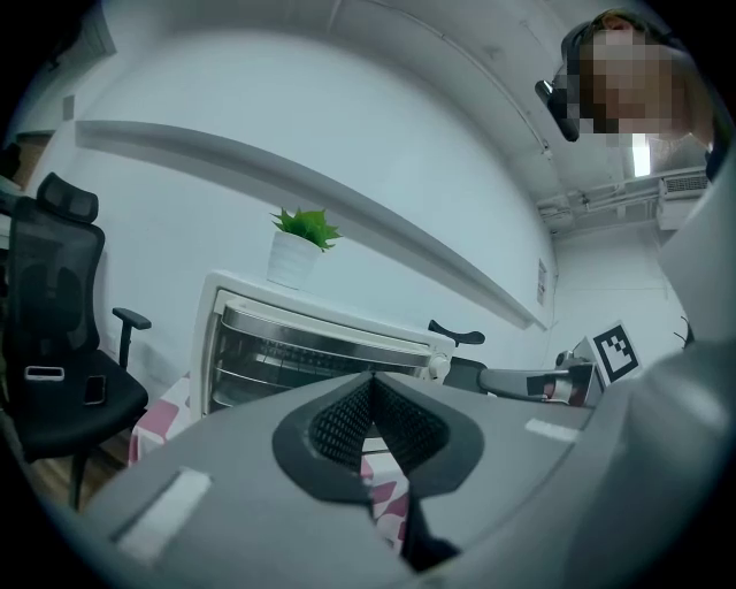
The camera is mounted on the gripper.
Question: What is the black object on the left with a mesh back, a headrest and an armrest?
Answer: It is an office chair.

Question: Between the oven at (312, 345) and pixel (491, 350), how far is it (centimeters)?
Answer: 176.2 cm

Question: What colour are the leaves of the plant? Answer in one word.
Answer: Green

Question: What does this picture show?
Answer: A fisheye view past a gripper shows a white toaster oven with a potted plant on top, a black office chair to the left, and a person with a blurred face at the upper right.

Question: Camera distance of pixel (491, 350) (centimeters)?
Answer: 137.7 cm

